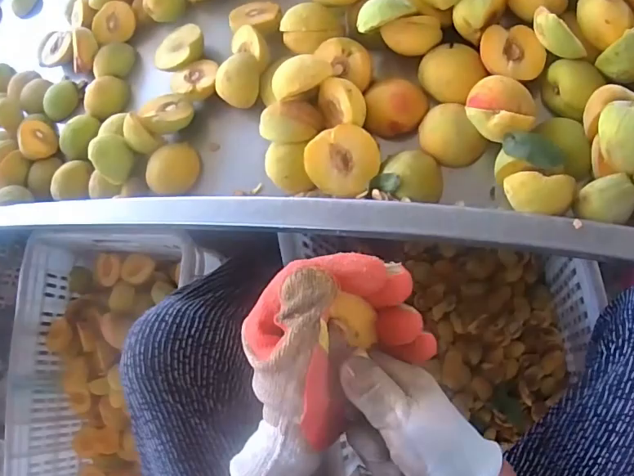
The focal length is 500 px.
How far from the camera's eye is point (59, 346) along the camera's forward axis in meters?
0.786

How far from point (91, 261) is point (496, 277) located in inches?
27.75

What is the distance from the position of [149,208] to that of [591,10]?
469 millimetres

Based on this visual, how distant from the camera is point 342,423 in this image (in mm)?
318

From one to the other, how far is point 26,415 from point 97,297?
257 mm

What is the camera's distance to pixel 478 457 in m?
0.277

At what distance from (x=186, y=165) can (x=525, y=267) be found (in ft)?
1.696

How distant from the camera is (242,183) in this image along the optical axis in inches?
19.33

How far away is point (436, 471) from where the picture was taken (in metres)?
0.275

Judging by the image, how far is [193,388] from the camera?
1.319 ft

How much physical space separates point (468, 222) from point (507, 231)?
0.031m

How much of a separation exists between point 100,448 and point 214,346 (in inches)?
22.47

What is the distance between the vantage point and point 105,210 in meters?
0.516

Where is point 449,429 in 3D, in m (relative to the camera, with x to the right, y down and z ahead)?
(0.082, 0.114, 0.282)

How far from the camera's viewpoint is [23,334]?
0.730 m

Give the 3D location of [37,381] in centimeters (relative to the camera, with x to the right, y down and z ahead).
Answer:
(-48.8, 23.4, 75.2)

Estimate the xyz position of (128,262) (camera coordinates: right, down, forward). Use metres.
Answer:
(-0.317, 0.034, 0.808)

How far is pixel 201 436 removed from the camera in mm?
397
